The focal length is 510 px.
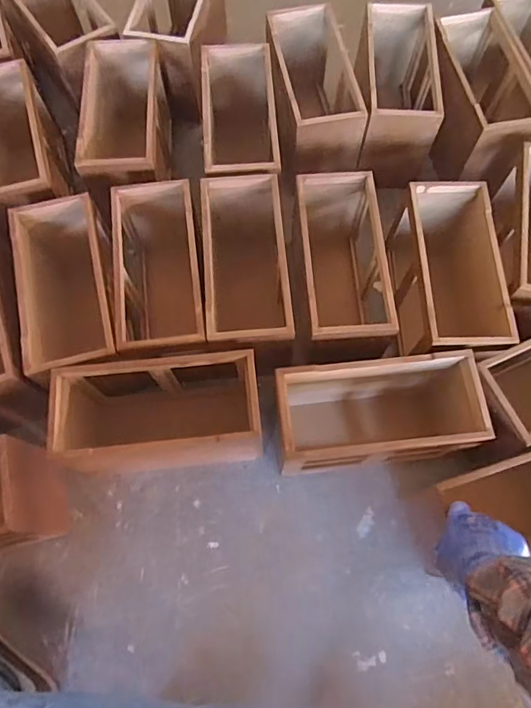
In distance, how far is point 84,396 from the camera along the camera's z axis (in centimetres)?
88.7

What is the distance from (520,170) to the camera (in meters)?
0.835

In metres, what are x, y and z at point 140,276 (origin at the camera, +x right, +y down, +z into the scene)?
(-0.243, -0.152, 0.987)

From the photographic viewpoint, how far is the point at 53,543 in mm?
869

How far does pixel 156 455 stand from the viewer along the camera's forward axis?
0.729m

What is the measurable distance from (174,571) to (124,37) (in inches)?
37.76

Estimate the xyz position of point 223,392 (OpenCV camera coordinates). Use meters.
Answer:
(-0.077, 0.070, 0.939)

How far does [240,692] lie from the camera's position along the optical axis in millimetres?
783

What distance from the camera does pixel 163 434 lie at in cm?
94.9

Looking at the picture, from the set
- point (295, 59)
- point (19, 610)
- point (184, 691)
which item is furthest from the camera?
point (295, 59)

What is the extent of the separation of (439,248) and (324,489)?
0.457 m

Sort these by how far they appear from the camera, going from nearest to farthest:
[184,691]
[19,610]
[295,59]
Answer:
1. [184,691]
2. [19,610]
3. [295,59]

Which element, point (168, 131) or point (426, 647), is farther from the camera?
point (168, 131)

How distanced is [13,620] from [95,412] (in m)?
0.353

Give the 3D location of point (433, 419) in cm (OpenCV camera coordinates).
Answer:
(28.0, 10.7, 85.0)

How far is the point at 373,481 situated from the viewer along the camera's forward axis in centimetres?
86.0

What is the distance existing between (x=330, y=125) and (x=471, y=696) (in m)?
0.929

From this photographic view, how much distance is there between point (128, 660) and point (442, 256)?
2.701ft

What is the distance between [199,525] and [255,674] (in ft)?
0.757

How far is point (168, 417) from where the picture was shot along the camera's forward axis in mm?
945

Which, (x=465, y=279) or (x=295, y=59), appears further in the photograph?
(x=295, y=59)

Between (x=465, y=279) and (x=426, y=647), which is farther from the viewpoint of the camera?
(x=465, y=279)

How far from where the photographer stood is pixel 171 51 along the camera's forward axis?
93.8 centimetres
